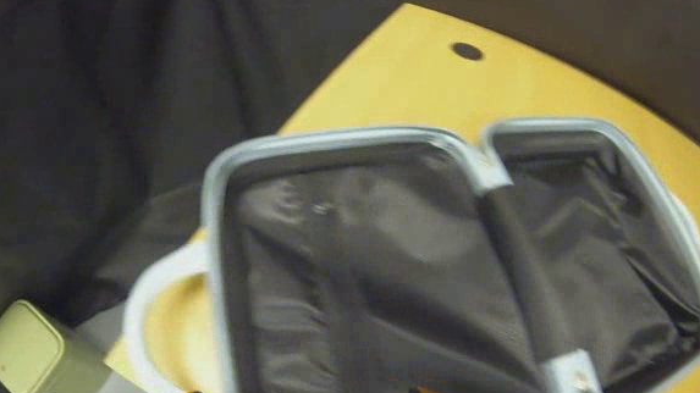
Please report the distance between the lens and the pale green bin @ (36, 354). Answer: about 53 cm
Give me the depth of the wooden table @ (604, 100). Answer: about 56 cm
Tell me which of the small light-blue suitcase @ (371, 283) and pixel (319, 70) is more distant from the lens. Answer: pixel (319, 70)
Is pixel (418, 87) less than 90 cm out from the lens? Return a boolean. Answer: true
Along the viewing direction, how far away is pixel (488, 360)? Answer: about 24 cm
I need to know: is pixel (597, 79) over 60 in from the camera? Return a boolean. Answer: false
